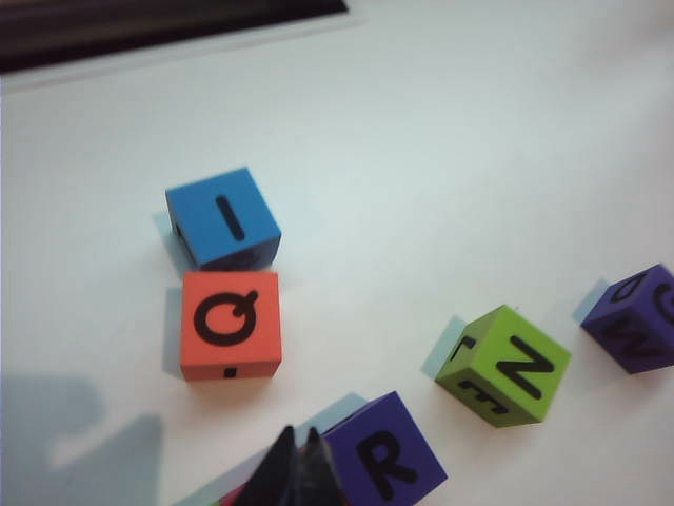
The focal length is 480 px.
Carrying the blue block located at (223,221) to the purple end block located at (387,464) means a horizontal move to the right in the frame.
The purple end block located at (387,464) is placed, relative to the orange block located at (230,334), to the right in this shot.
